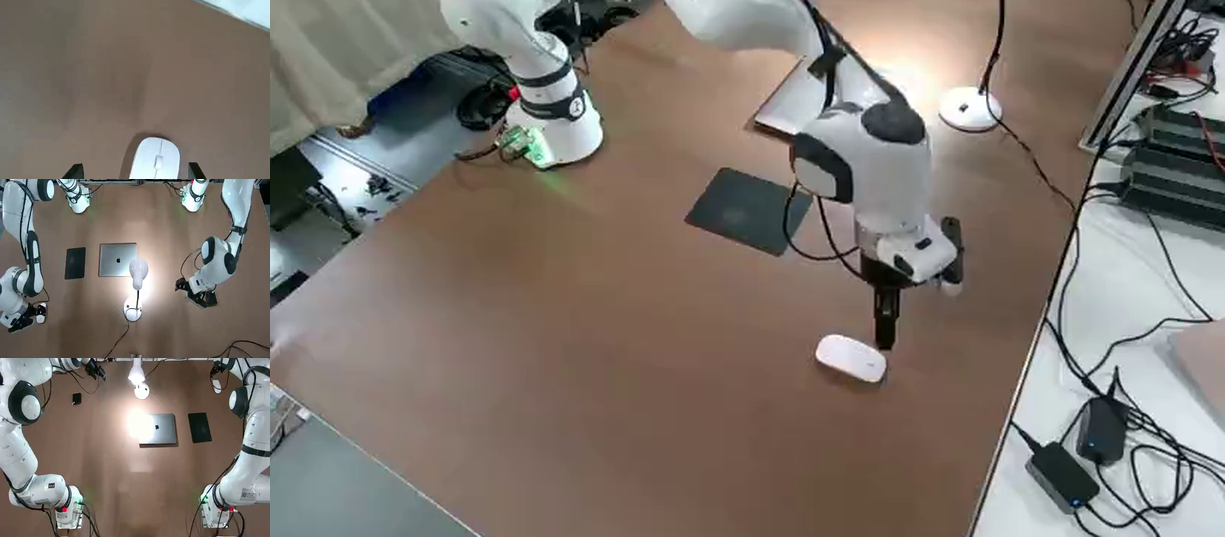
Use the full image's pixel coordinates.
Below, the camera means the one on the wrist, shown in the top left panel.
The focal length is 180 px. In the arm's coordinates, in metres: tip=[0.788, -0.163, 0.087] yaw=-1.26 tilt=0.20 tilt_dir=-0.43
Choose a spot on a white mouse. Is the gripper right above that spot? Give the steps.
White mouse: pixel (153, 175)
Where the gripper would land: (133, 146)
Offset right in the picture ~ 0.023 m
Offset up in the picture ~ -0.032 m
Picture right, in the arm's axes = (cos(yaw), sin(yaw)) = (cos(-1.26), sin(-1.26)) = (0.306, -0.952)
Picture up, in the arm's axes = (-sin(yaw), cos(yaw)) = (0.952, 0.306)
Move = offset right * picture right + offset up * picture up = 0.023 * (0.306, -0.952) + (-0.032) * (0.952, 0.306) = (-0.023, -0.032) m
New position = tip + move = (0.788, -0.163) + (-0.023, -0.032) = (0.765, -0.195) m
Length of the move = sqrt((-0.023)**2 + (-0.032)**2) = 0.039 m
Lined up (within 0.02 m)? 0.039 >= 0.02, so no
